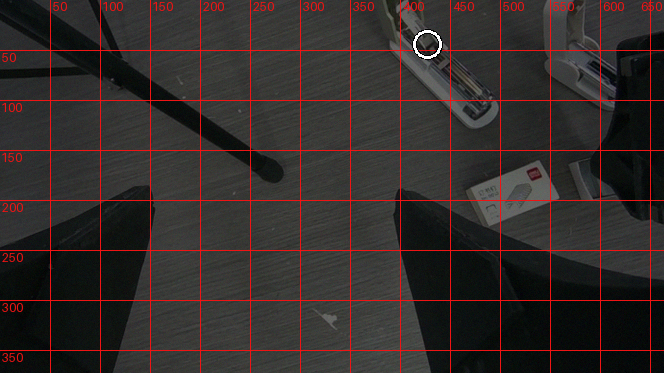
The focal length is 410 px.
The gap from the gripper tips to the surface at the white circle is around 22.6 cm.
